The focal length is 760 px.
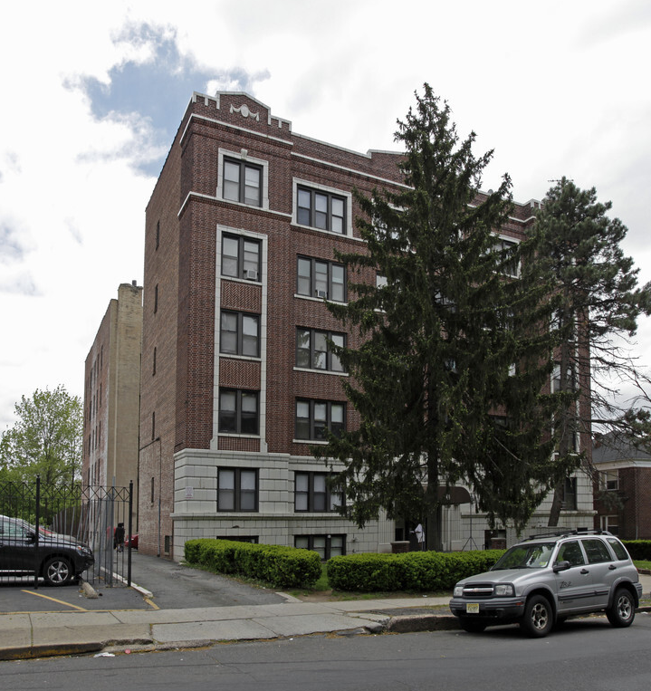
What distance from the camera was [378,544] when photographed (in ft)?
102

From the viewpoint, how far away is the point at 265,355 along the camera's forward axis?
95.3 feet

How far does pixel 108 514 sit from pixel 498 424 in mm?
10842

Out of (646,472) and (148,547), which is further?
(646,472)

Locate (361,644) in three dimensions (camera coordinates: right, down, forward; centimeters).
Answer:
(55, 456, 1166)

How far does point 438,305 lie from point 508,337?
2.41m

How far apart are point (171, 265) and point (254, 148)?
6.00 m

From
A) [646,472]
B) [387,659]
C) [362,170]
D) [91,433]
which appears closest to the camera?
[387,659]

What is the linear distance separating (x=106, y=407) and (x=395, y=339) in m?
33.5

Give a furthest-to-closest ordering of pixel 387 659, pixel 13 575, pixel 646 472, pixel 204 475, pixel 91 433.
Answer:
pixel 91 433
pixel 646 472
pixel 204 475
pixel 13 575
pixel 387 659

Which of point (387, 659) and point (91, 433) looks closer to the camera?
point (387, 659)

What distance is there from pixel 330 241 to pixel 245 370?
716 centimetres

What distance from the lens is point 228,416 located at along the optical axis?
92.5ft

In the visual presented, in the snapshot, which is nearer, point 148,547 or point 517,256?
point 517,256

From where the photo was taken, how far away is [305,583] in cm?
1777

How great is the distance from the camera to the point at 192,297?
28.0 metres

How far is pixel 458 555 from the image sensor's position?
60.4 feet

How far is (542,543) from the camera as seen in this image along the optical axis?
13.7m

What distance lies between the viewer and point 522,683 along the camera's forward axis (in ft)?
27.9

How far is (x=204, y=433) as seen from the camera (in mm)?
27387

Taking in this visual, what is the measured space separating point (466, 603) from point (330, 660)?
3.45 metres

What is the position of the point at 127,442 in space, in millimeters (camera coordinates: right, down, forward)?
(-12344, 6027, 47730)

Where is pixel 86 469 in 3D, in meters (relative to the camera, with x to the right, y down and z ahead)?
(-19.91, 10.33, 63.94)
